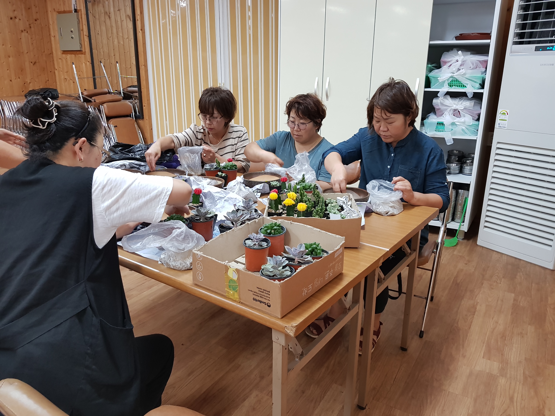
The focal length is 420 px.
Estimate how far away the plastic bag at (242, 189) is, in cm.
205.6
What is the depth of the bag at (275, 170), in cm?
236.0
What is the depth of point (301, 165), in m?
2.190
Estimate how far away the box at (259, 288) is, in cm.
122.8
